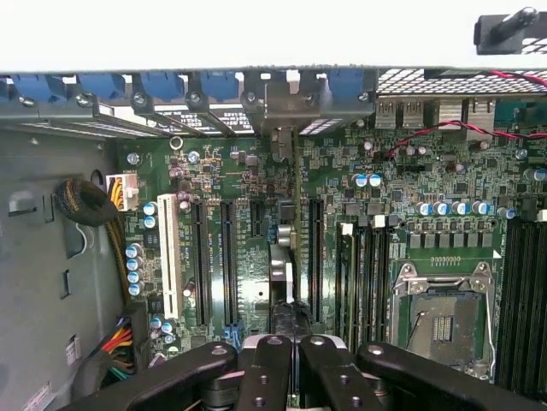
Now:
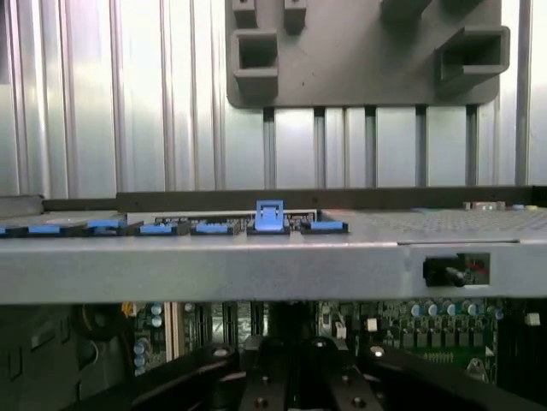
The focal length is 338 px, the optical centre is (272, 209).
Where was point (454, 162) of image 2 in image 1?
hidden
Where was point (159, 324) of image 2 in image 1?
[152, 225]
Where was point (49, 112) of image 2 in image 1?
out of view
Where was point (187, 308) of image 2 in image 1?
[182, 206]
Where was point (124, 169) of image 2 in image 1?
hidden
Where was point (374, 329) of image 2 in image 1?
[382, 225]
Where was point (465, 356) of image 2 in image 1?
[472, 259]
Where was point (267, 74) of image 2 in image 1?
out of view
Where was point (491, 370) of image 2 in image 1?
[497, 273]
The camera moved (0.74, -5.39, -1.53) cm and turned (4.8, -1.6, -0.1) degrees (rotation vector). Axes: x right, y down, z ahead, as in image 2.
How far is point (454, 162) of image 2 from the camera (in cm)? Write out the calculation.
Match in image 1: hidden, so can't triangulate
Depth by eye: about 26.3 cm
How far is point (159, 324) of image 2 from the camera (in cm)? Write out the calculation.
Match in image 1: (152, 225)
Lens distortion: small
Corrected for the turn = (152, 225) rotated by (-4.8, 1.6, 0.1) degrees = (162, 253)
Parallax in y = 253 - 324 = -71 px
Pixels from centre = 253 - 209 = 44 px
Depth = (focal length * move down - pixels from centre * move ahead) / parallax = (338 * (-5.39) - 44 * (-1.53)) / (-71) = (-1821.82 - (-67.32)) / (-71) = -1754.5 / (-71) = 24.7 cm
